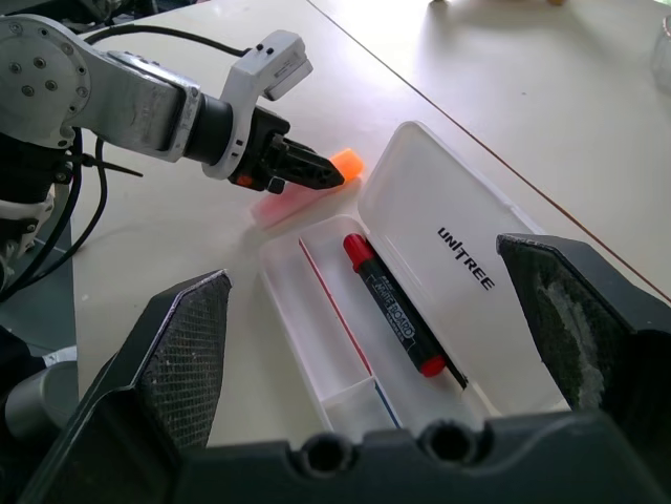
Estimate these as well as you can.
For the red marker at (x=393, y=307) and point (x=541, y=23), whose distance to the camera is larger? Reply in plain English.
Point (x=541, y=23) is deeper.
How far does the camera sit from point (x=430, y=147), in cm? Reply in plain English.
About 28.7 cm from the camera.
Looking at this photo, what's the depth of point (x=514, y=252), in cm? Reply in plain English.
Roughly 9.6 cm.
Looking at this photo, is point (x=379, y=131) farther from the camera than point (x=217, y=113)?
yep
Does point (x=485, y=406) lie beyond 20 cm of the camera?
yep
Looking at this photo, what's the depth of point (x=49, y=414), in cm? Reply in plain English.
The depth is 39.6 cm.
